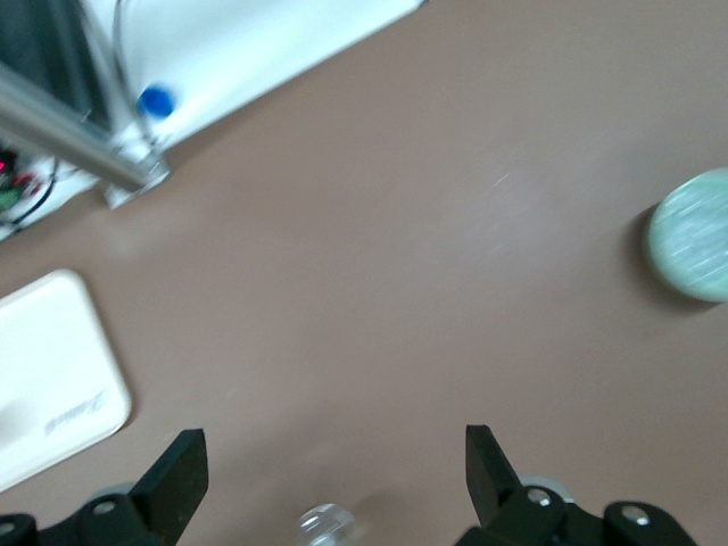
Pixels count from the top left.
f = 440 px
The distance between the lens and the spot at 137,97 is 0.57 metres.
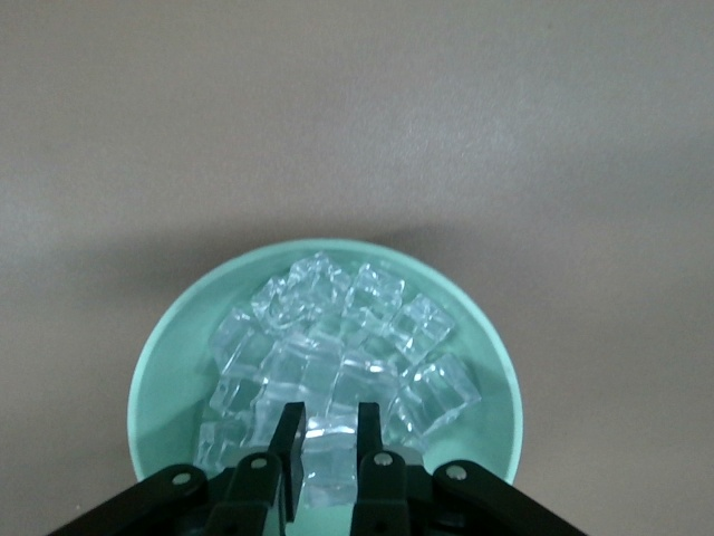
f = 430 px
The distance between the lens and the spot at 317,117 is 0.18 metres.
